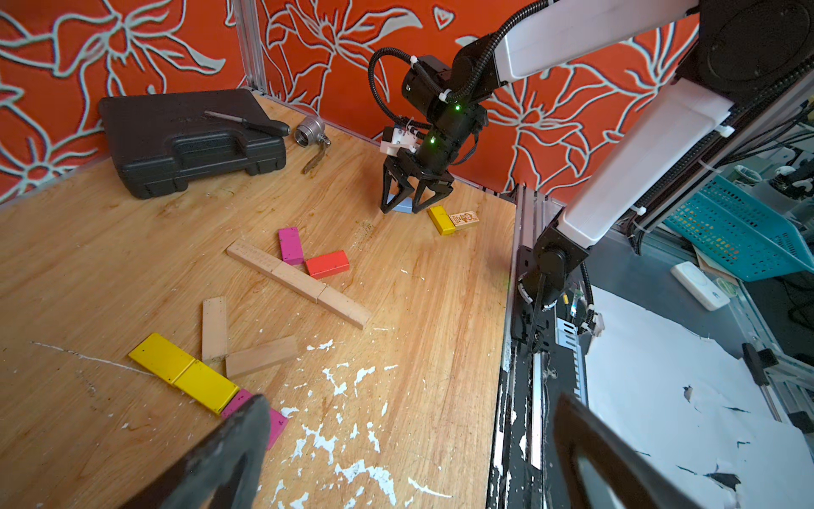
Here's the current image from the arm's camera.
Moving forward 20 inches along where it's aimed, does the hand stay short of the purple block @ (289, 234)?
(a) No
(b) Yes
a
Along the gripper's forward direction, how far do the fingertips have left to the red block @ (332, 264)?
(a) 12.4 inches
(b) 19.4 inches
a
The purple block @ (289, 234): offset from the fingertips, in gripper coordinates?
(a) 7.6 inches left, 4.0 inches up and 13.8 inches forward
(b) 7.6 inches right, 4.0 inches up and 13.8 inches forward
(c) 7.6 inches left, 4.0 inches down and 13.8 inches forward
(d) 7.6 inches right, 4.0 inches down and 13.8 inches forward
c
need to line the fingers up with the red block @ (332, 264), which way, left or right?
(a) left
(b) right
a
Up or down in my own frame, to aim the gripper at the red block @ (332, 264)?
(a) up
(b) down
b
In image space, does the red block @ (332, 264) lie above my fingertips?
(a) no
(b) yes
b
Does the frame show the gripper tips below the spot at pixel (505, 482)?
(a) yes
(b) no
b
